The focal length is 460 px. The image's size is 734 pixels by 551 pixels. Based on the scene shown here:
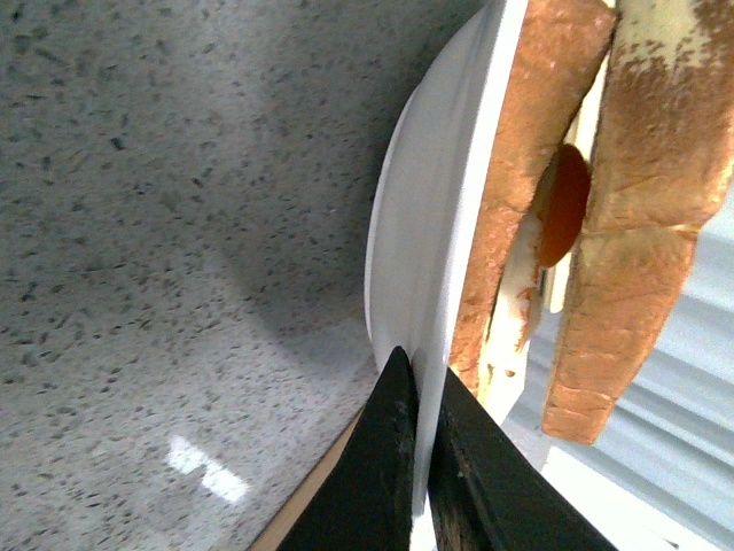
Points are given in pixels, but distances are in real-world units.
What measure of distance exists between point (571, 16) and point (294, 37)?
62mm

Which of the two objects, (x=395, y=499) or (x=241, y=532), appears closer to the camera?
(x=395, y=499)

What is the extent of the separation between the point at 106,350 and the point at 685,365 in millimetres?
809

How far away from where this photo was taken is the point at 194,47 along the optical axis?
9.5 cm

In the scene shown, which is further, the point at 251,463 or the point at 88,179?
the point at 251,463

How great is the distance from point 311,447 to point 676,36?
0.187m

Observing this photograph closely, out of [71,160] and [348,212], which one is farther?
[348,212]

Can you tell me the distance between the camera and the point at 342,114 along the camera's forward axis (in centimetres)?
13.3

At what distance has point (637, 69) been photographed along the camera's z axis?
0.093 metres

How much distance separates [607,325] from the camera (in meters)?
0.112

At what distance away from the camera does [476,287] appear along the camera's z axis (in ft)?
0.379

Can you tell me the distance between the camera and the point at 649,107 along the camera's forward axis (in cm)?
9.3

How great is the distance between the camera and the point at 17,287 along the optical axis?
0.292ft

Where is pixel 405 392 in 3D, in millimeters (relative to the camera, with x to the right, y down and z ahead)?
(7, 19, 81)

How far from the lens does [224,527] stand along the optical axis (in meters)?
0.177

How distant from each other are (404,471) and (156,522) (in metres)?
0.120

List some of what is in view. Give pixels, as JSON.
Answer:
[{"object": "plate", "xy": [427, 231]}]

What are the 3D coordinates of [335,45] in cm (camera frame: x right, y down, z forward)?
(-0.8, -6.3, 12.2)
